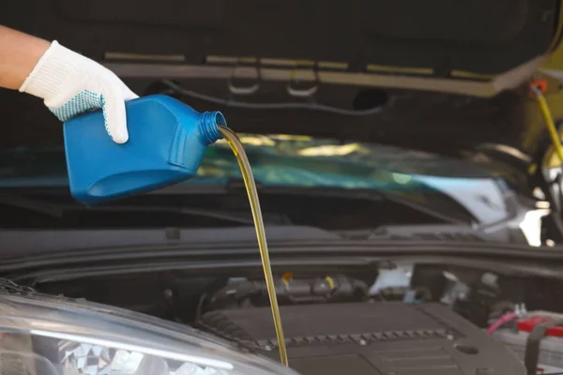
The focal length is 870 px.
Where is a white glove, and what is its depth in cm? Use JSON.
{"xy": [80, 88], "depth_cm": 122.0}
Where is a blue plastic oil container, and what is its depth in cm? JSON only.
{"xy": [143, 153], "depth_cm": 119.8}
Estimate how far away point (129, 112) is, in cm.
121.5
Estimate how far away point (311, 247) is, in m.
1.605
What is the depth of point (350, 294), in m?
1.601
